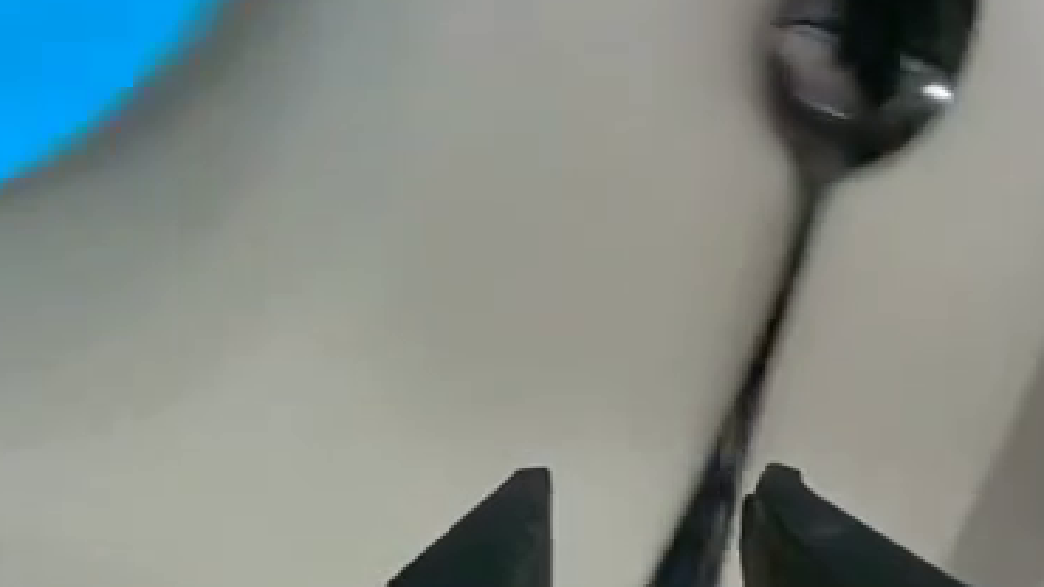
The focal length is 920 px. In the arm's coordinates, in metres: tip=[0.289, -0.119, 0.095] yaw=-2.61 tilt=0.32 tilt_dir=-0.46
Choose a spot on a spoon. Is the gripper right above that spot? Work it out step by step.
Spoon: pixel (870, 32)
Going straight down, the gripper lands at: (705, 415)
Gap right in the image ≈ 0.030 m
Gap up in the image ≈ 0.076 m
Image right, in the arm's axes = (cos(yaw), sin(yaw)) = (cos(-2.61), sin(-2.61)) = (-0.862, -0.507)
Image up, in the arm's axes = (-sin(yaw), cos(yaw)) = (0.507, -0.862)
Move = gap right × image right + gap up × image up = 0.030 × (-0.862, -0.507) + 0.076 × (0.507, -0.862) = (0.013, -0.081) m
Target = tip + move = (0.289, -0.119) + (0.013, -0.081) = (0.302, -0.200) m
Distance to move = √(0.013² + (-0.081)²) = 0.082 m
Lined up (within 0.02 m)? 0.082 ≥ 0.02, so no
